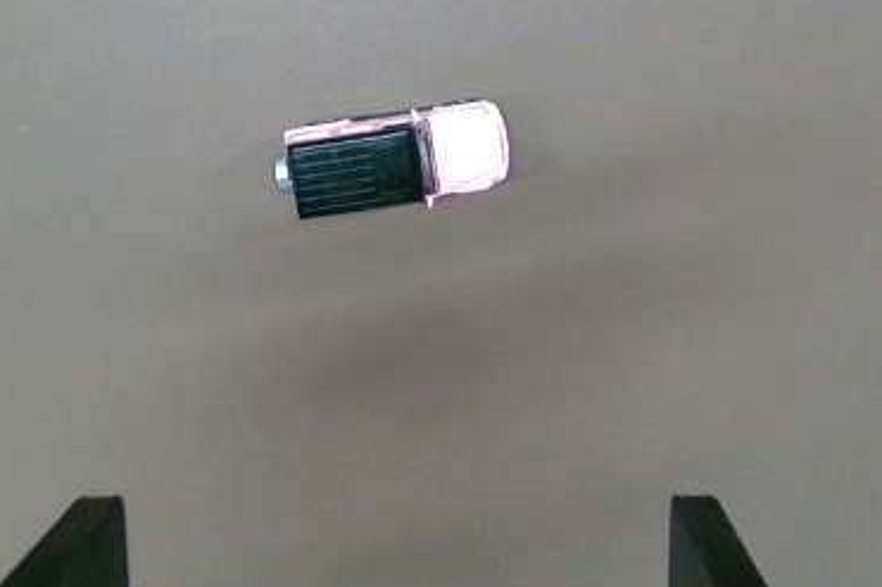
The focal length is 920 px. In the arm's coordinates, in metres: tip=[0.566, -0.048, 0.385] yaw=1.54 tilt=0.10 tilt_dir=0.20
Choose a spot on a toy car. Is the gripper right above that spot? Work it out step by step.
Toy car: pixel (398, 162)
Where the gripper would land: (425, 163)
Gap right in the picture ≈ -0.014 m
Gap up in the picture ≈ 0.002 m
Picture right, in the arm's axes = (cos(yaw), sin(yaw)) = (cos(1.54), sin(1.54)) = (0.031, 1.000)
Picture up, in the arm's axes = (-sin(yaw), cos(yaw)) = (-1.000, 0.031)
Move = gap right × picture right + gap up × picture up = -0.014 × (0.031, 1.000) + 0.002 × (-1.000, 0.031) = (-0.002, -0.014) m
Target = tip + move = (0.566, -0.048) + (-0.002, -0.014) = (0.564, -0.062) m
Length of the move = √((-0.002)² + (-0.014)²) = 0.014 m
Lined up (within 0.02 m)? 0.014 < 0.02, so yes
